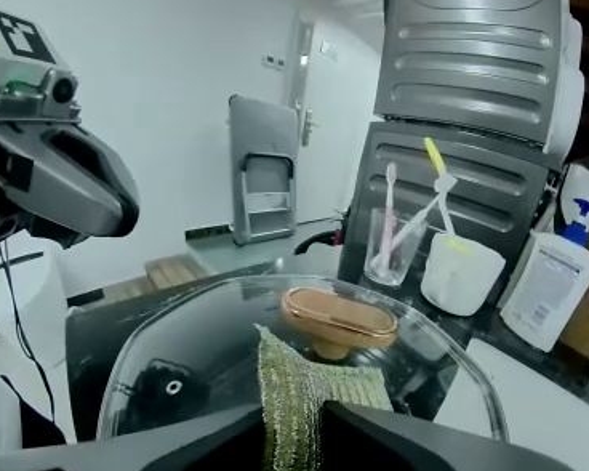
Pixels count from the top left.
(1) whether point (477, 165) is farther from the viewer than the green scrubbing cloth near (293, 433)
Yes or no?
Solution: yes
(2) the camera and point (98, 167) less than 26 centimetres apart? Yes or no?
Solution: yes
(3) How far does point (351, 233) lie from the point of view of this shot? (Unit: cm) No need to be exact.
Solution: About 83 centimetres from the camera.
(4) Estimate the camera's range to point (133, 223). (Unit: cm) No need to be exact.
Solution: Somewhere near 13 centimetres.
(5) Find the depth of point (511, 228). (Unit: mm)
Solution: Roughly 464 millimetres.
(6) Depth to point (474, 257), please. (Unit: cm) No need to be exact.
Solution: It's about 25 centimetres away.
